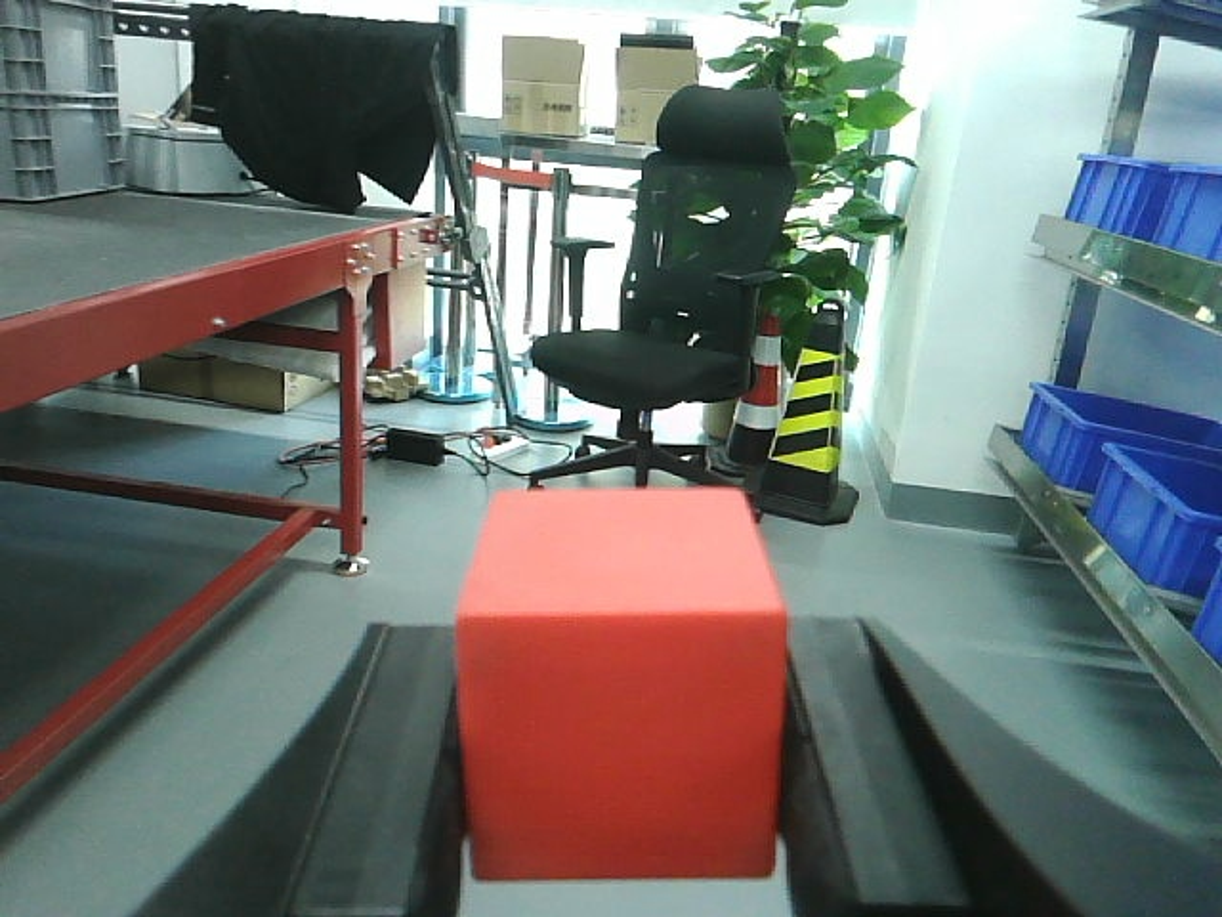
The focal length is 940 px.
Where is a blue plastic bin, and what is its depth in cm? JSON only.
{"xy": [1066, 428], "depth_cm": 201.3}
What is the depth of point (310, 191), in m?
2.281
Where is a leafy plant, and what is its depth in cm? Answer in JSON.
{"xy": [837, 104], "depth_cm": 289.5}
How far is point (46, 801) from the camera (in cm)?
145.1
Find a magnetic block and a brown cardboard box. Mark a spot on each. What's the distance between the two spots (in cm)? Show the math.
Magnetic block: at (621, 648), depth: about 10.1 cm
Brown cardboard box: at (541, 67), depth: about 306.7 cm
Difference in the image plane: about 120.8 cm
Depth difference = 306.7 - 10.1 = 296.6 cm
Straight-line distance = sqrt(difference in the image plane^2 + depth difference^2) = sqrt(120.8^2 + 296.6^2) = 320.3 cm
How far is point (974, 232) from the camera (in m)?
2.452
